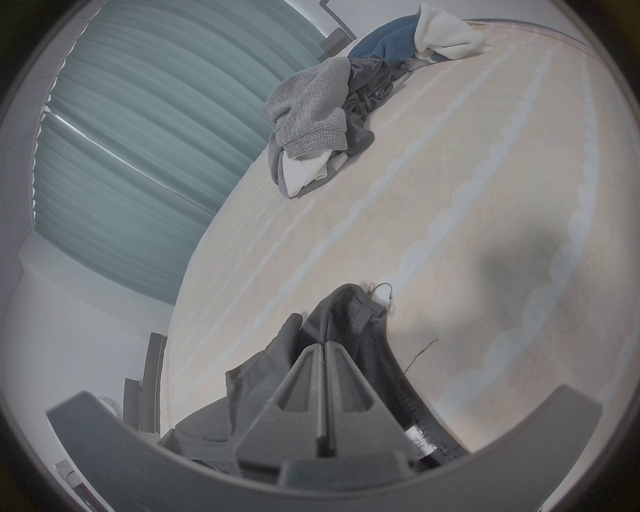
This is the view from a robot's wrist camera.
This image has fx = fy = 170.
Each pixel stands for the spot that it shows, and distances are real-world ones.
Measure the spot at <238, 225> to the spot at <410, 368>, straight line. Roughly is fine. 51cm
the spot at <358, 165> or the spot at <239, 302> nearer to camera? the spot at <358, 165>
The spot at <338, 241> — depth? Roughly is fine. 16cm
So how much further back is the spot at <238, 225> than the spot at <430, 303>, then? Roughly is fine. 38cm
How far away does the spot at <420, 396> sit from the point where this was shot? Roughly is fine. 7cm
